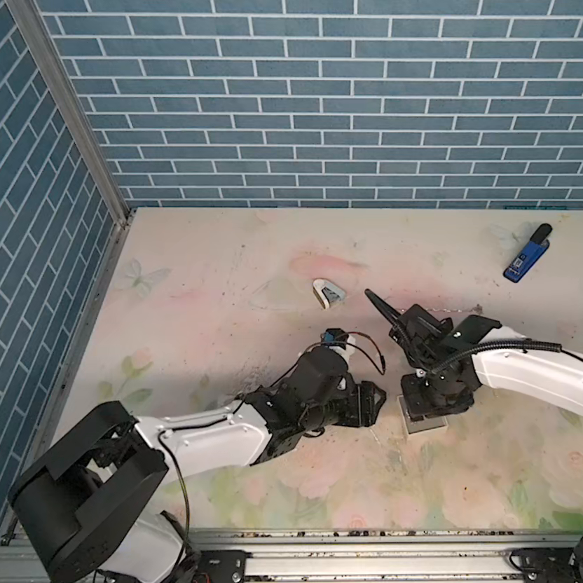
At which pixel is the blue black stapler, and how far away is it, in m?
(521, 265), 1.102 m
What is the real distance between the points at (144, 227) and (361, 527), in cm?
81.1
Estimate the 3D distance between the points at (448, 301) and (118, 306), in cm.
68.2
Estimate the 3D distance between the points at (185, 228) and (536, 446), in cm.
87.2
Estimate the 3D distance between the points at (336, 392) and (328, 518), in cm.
20.9
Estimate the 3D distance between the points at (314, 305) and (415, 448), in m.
0.347
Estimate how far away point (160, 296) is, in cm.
108.3
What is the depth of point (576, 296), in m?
1.096
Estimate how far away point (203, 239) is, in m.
1.182
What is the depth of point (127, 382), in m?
0.957
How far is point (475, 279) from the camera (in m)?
1.121
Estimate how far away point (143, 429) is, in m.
0.485
